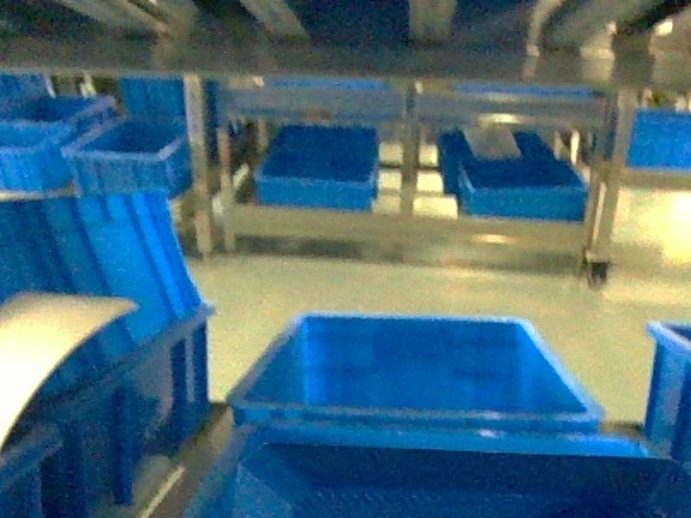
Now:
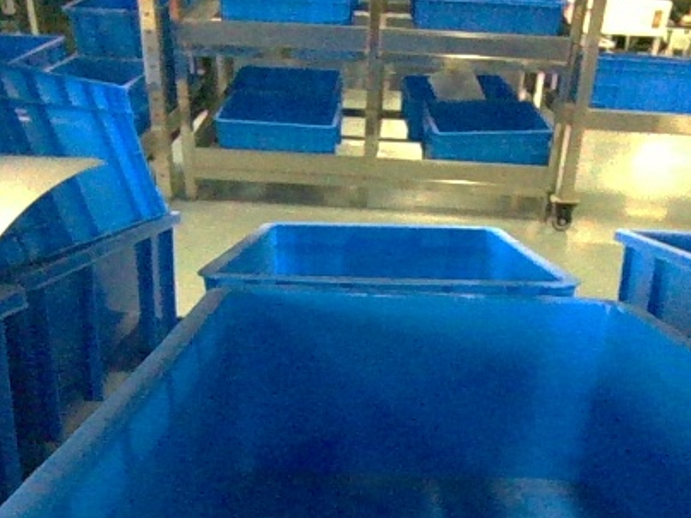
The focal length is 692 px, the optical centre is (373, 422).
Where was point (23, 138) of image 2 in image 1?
[62, 264]
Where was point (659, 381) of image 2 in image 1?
out of view
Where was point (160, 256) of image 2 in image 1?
[194, 347]
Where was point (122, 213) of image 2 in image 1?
[157, 314]
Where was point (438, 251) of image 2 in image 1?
[467, 343]
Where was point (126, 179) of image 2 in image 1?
[162, 282]
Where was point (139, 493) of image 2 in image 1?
out of view
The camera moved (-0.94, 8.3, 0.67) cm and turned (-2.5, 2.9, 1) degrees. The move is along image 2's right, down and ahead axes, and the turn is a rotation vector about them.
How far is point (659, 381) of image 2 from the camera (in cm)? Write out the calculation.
In image 1: out of view, so can't triangulate
Estimated depth ~ 44.7 cm
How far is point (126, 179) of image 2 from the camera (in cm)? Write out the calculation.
In image 1: (162, 282)
Lens distortion: small
With the camera's turn undone = (162, 282) rotated by (2.5, -2.9, -1) degrees = (118, 252)
Shift in y = 252 - 179 = 73 px
Pixels from centre = 252 - 422 = -170 px
Depth = (focal length * move down - pixels from centre * move ahead) / shift = (692 * 8.3 - (-170) * 0.67) / 73 = (5743.6 - (-113.9)) / 73 = 5857.5 / 73 = 80.2 cm
